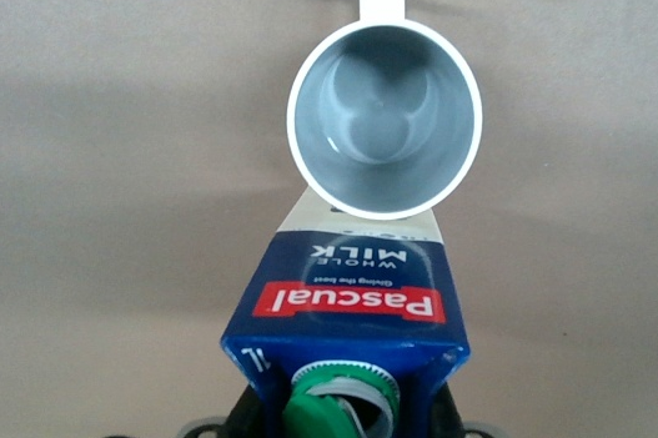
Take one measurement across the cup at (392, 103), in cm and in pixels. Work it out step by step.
Actual size ≈ 8.0 cm
Edges: (335, 206), (433, 31)
Size in pixels = √((433 - 335)² + (206 - 31)²) = 201 px
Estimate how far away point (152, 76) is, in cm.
27.5
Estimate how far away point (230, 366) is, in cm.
33.8
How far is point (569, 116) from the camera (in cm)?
28.5
